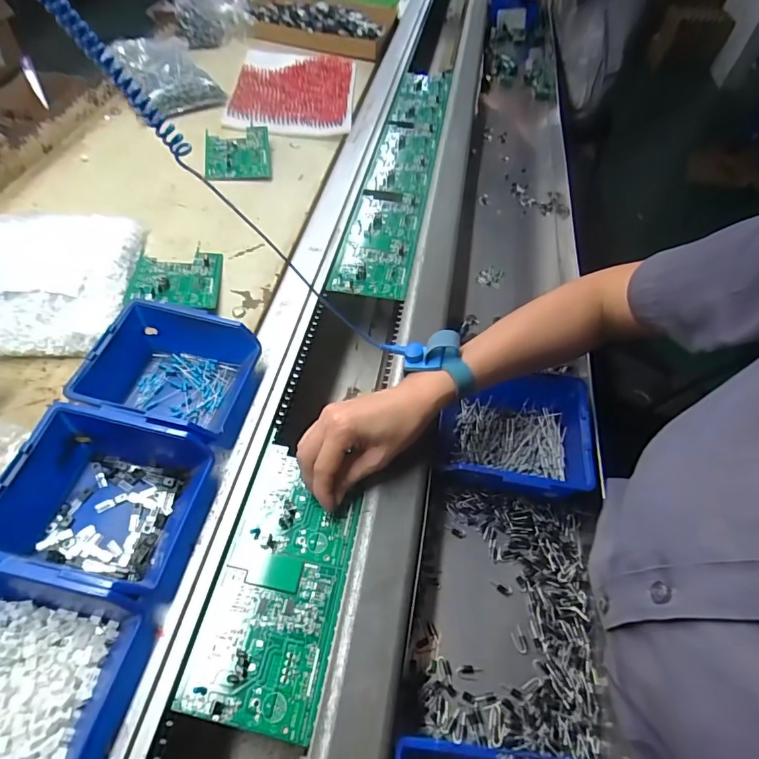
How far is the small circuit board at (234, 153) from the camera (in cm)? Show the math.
Edges: (205, 153), (271, 153)
True span ≈ 10.4 cm
Span in the image = 271 - 205 = 66 px
Focal length ≈ 460 px
Depth = focal length * true span / span in the image = 460 * 10.4 / 66 = 72.5 cm
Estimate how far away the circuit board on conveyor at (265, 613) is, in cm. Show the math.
Edges: (286, 448), (212, 722)
True span ≈ 21.9 cm
Span in the image = sqrt((286 - 212)^2 + (722 - 448)^2) = 284 px
Depth = focal length * true span / span in the image = 460 * 21.9 / 284 = 35.5 cm
